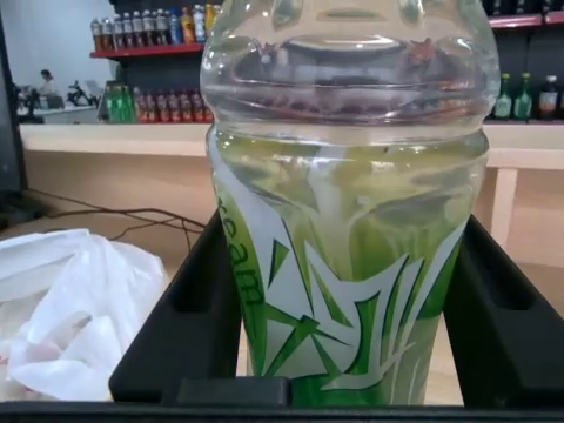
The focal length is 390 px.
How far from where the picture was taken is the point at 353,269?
0.257 ft

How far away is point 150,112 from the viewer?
2.197m

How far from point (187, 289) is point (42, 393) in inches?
13.26

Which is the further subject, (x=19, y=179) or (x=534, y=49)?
(x=534, y=49)

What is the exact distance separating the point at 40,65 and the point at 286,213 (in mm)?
5097

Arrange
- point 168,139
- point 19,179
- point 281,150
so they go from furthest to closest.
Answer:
1. point 19,179
2. point 168,139
3. point 281,150

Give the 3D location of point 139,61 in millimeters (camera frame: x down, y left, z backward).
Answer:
(-882, 835, -2323)

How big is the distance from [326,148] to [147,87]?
2.547m

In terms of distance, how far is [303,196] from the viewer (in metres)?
0.075

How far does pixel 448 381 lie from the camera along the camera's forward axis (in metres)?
0.327

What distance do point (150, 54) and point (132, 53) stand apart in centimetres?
9.6

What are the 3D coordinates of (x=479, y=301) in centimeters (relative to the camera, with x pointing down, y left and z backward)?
(2.0, -4.3, -8.0)

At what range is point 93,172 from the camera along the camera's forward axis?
740 mm

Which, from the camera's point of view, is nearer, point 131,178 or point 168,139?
point 168,139

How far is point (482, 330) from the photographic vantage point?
78 millimetres

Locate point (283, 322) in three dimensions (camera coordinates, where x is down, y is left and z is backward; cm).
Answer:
(2.5, -0.1, -8.8)

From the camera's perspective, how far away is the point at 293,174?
74 millimetres

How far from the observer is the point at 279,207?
0.253 feet

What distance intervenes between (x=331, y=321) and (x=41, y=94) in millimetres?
5167

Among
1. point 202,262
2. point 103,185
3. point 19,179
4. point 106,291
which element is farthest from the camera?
point 103,185

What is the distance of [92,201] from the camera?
2.531ft

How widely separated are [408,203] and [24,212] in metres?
0.880

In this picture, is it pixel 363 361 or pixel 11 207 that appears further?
pixel 11 207
